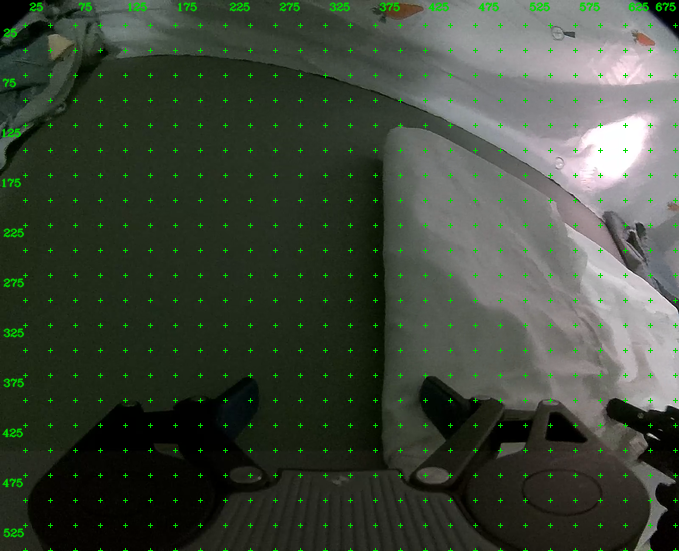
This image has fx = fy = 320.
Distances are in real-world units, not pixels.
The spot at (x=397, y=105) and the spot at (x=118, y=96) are 14.9 inches apart.
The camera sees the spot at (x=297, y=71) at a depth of 14.4 inches.
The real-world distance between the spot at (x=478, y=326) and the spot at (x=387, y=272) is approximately 2.6 inches.
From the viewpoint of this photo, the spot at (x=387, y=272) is 7.7 inches away.
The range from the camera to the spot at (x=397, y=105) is 15.5 inches.
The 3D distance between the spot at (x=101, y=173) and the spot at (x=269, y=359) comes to 8.1 inches.
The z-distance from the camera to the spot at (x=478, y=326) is 6.8 inches.
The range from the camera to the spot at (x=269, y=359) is 6.5 inches.
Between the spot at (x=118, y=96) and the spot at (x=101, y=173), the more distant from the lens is the spot at (x=118, y=96).
